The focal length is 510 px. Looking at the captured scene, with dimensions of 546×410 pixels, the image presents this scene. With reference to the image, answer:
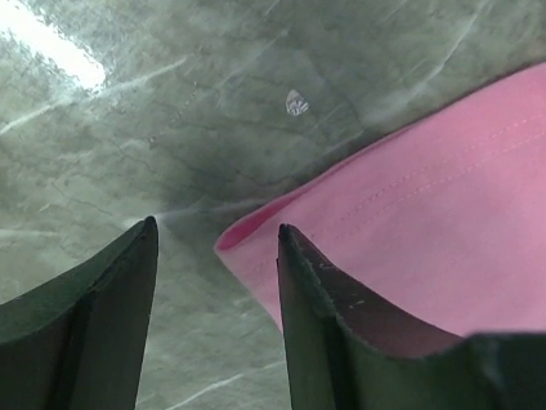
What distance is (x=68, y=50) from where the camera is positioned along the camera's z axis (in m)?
0.130

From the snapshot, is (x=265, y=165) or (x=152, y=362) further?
(x=152, y=362)

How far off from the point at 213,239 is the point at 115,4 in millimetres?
77

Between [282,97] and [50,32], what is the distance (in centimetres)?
6.5

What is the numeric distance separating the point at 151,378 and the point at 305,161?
0.349ft

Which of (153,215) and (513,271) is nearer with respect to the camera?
(153,215)

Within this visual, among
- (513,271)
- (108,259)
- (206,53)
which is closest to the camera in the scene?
(108,259)

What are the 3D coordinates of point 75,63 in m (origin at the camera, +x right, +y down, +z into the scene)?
(-0.054, -0.039, 0.132)

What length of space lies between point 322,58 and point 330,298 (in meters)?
0.074

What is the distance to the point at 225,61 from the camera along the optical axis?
0.446 feet

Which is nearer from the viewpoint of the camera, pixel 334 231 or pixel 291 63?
pixel 291 63

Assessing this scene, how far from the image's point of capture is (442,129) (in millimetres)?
151

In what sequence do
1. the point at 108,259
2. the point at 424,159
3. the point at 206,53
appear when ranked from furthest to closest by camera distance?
the point at 424,159 > the point at 206,53 > the point at 108,259

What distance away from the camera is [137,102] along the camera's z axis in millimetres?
140

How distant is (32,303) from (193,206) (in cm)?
7.8

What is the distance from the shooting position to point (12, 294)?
0.170m

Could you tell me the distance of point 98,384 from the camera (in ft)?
0.295

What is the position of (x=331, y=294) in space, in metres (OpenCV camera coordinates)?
(0.011, 0.016, 0.094)

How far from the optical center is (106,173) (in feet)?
0.491

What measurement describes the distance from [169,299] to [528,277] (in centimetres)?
12.6

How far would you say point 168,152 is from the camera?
14.8 centimetres

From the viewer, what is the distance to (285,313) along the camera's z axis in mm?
134

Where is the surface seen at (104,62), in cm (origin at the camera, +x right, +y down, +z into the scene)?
(-4.6, -3.9, 13.3)
